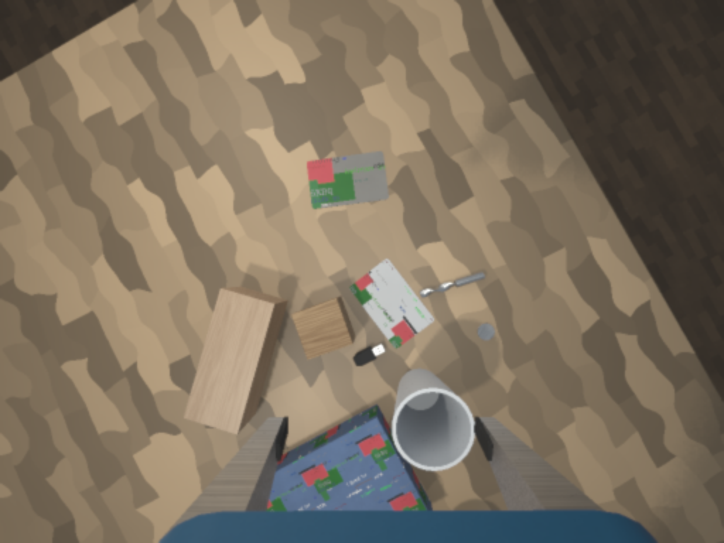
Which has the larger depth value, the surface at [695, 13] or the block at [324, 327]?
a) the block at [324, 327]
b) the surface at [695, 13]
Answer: b
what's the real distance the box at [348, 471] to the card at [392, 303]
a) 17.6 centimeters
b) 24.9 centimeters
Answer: a
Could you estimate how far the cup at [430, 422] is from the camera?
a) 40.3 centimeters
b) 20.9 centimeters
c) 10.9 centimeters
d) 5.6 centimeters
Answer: a
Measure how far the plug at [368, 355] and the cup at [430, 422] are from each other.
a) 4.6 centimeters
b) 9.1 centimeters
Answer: b
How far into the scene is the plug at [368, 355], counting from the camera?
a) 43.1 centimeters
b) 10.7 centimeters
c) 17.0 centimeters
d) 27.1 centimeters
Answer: a
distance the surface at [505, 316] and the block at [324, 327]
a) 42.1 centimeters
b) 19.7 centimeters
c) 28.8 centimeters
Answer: b
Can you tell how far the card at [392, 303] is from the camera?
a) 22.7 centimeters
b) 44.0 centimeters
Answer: b
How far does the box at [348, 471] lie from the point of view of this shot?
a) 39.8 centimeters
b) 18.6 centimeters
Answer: a
